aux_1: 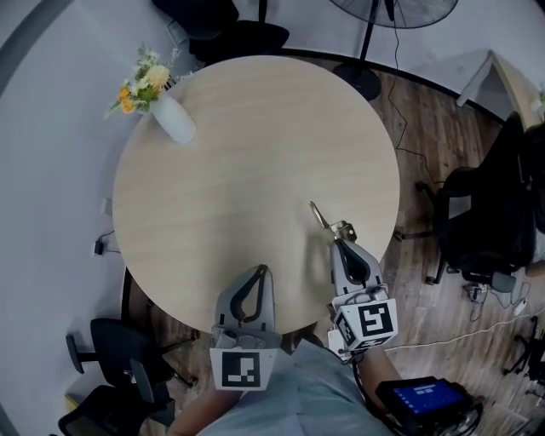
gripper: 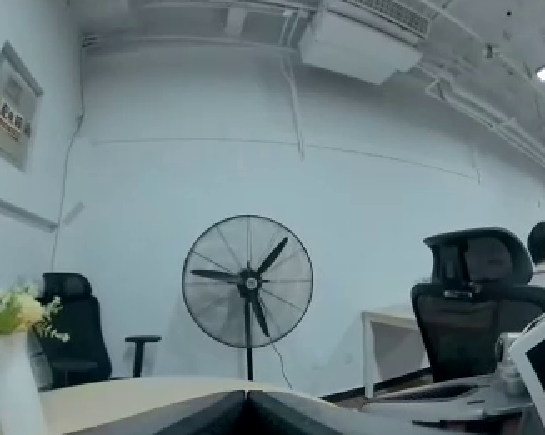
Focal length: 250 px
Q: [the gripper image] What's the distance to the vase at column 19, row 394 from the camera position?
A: 0.25 metres
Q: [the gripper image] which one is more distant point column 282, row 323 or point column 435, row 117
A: point column 435, row 117
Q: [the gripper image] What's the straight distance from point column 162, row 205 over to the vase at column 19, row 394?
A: 1.58 metres
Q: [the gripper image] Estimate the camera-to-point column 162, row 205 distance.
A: 1.74 metres
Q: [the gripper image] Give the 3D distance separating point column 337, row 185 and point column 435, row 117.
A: 1.99 metres
